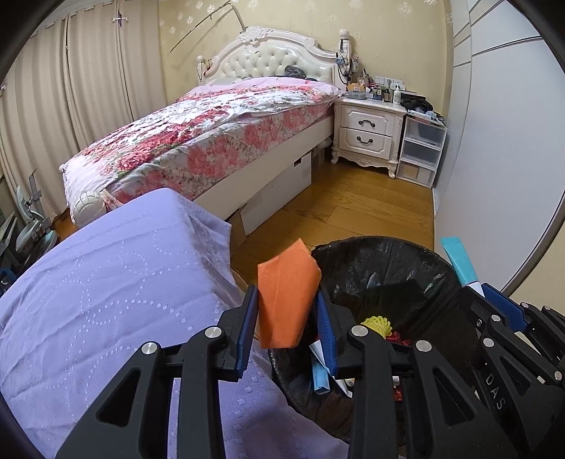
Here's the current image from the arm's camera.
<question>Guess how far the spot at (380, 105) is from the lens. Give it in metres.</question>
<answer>I'd estimate 1.221 metres.</answer>
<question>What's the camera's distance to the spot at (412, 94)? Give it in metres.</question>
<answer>It's about 1.185 metres away.</answer>
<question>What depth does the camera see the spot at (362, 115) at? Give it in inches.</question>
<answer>Around 51.7 inches.</answer>
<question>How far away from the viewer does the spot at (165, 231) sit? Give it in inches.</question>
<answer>Roughly 8.6 inches.</answer>
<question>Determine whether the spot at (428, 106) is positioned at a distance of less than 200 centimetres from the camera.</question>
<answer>yes</answer>
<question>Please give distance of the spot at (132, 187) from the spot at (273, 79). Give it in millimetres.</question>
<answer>I get 1522 millimetres.</answer>
